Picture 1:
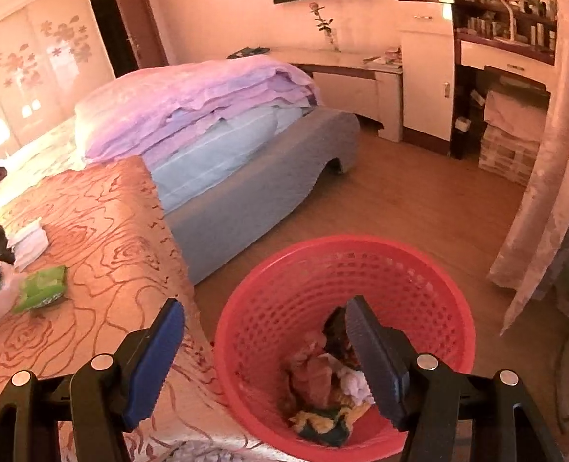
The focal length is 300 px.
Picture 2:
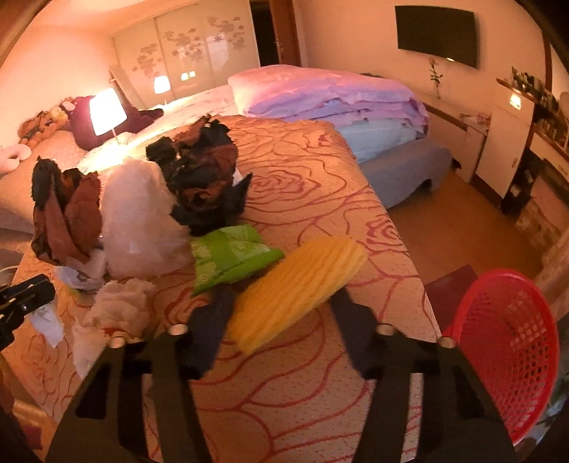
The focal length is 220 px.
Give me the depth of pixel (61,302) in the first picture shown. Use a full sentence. From the lens, pixel (61,302) in the first picture shown is about 21.5 centimetres away.
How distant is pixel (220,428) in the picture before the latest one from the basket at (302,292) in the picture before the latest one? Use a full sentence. Going straight from the basket at (302,292) in the picture before the latest one to pixel (220,428) in the picture before the latest one covers 17.5 centimetres.
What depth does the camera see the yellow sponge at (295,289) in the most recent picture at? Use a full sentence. The depth of the yellow sponge at (295,289) in the most recent picture is 10.0 centimetres.
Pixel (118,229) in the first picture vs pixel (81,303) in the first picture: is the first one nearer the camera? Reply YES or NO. NO
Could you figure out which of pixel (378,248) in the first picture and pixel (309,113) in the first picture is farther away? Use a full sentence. Of pixel (378,248) in the first picture and pixel (309,113) in the first picture, the more remote from the camera is pixel (309,113) in the first picture.
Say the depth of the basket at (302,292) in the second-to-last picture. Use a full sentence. From where the picture was taken, the basket at (302,292) in the second-to-last picture is about 30.8 centimetres away.
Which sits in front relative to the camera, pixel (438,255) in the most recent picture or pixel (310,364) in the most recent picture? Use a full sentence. Between pixel (438,255) in the most recent picture and pixel (310,364) in the most recent picture, the one that comes first in depth is pixel (310,364) in the most recent picture.
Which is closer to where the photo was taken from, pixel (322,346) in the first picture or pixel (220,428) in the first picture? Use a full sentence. Comparing pixel (322,346) in the first picture and pixel (220,428) in the first picture, the smaller distance from the camera belongs to pixel (220,428) in the first picture.
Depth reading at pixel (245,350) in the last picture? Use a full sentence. The distance from the camera to pixel (245,350) in the last picture is 9.1 centimetres.
